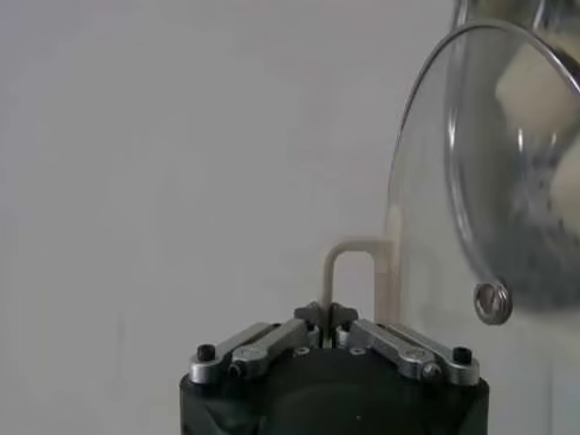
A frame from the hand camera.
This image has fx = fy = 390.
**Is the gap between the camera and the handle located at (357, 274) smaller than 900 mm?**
Yes.

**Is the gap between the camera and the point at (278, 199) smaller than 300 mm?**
No.

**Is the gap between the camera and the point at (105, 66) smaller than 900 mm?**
Yes.

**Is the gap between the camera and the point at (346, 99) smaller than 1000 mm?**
Yes.

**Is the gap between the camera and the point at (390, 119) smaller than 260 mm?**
No.

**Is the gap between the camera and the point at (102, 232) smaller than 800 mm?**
Yes.

